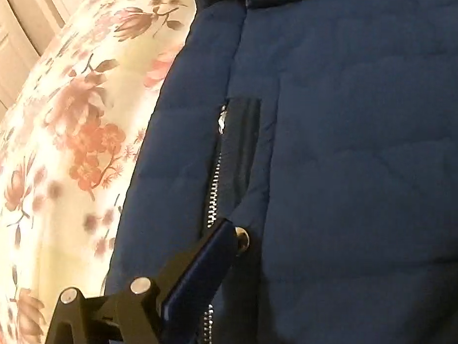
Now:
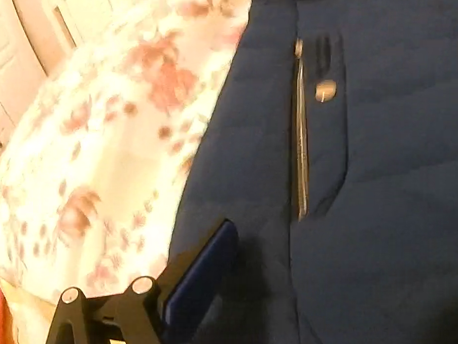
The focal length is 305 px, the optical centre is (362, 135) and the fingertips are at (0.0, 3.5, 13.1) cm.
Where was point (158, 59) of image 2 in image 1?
[83, 112]
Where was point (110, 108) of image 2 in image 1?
[37, 189]
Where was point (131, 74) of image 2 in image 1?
[56, 137]
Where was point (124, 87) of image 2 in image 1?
[49, 155]
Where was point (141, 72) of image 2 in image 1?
[65, 134]
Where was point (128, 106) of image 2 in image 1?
[52, 188]
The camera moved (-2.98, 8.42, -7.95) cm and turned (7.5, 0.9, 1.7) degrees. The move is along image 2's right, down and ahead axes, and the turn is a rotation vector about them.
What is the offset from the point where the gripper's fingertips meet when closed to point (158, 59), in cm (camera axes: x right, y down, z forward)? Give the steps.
Same point in image 1: (83, 112)
Lens distortion: too large to triangulate
Depth ≈ 24.8 cm
Right of the camera ≈ -20.4 cm
Down from the camera ≈ -7.6 cm
Offset = (right, down, depth) - fingertips = (-20.4, -7.6, 24.8) - (0.0, 3.5, 13.1) = (-20.4, -11.1, 11.7) cm
If I closed now, would that point be between the fingertips? no
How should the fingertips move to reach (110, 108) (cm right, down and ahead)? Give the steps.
Same point in image 1: (37, 189)
Lens distortion: too large to triangulate
Depth ≈ 19.2 cm
Right of the camera ≈ -21.4 cm
Down from the camera ≈ -2.3 cm
Offset = (right, down, depth) - fingertips = (-21.4, -2.3, 19.2) - (0.0, 3.5, 13.1) = (-21.4, -5.8, 6.1) cm
If I closed now, would that point be between the fingertips? no
